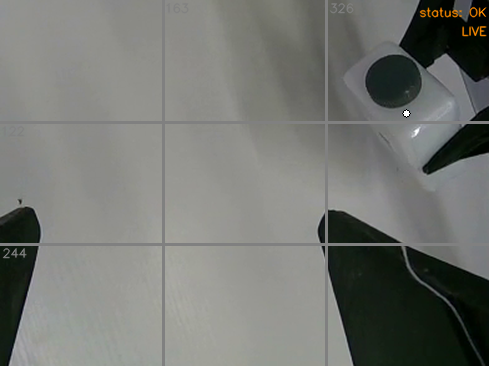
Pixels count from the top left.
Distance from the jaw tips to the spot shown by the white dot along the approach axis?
approximately 17.4 cm
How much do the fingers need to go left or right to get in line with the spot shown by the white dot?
15.9 cm to the right
